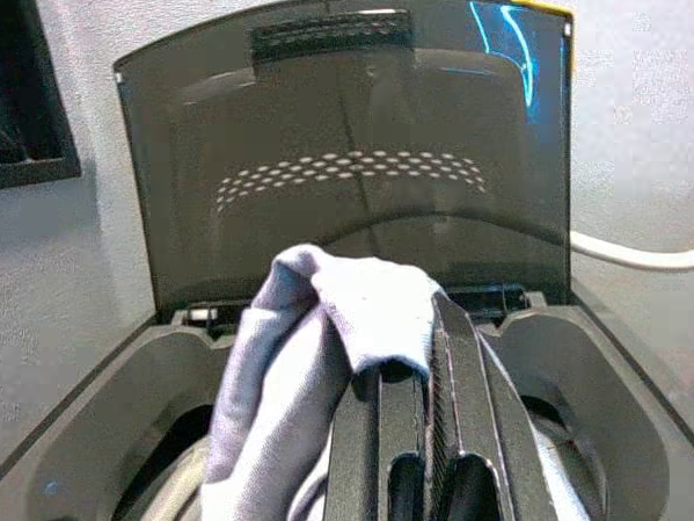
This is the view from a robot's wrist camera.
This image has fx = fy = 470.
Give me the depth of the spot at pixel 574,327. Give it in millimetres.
About 410 millimetres.
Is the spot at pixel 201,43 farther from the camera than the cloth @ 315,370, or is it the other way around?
The spot at pixel 201,43.
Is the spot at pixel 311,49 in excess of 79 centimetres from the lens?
No.
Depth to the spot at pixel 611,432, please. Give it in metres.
About 0.355 metres.
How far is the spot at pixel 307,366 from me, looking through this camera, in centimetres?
About 9.4 centimetres.
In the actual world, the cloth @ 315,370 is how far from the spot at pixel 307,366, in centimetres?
About 0.2 centimetres.
